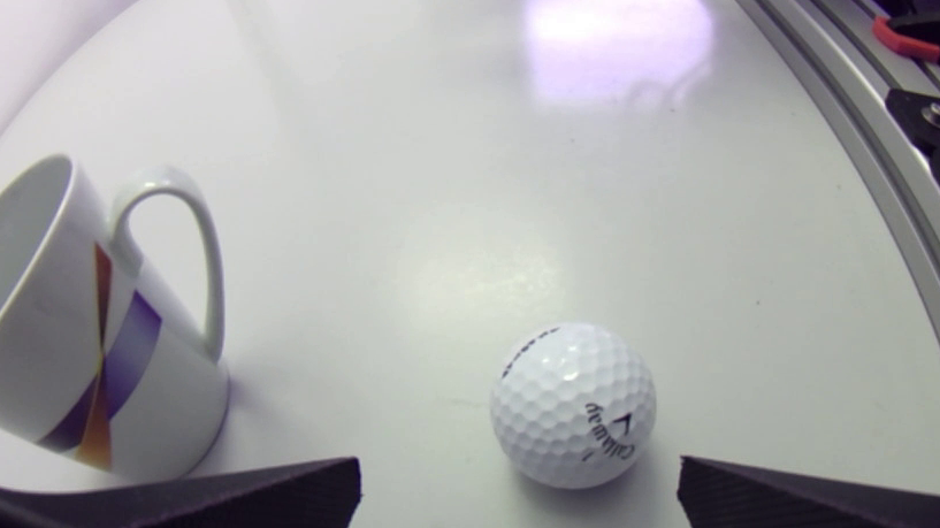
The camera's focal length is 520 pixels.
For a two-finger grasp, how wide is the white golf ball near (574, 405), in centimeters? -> 4.0 cm
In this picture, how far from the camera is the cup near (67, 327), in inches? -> The camera is 3.6 in from the cup near (67, 327).
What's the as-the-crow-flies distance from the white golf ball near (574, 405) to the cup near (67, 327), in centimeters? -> Around 12.6 cm, point to point.
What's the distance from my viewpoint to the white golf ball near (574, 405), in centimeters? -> The white golf ball near (574, 405) sits about 11.6 cm away.
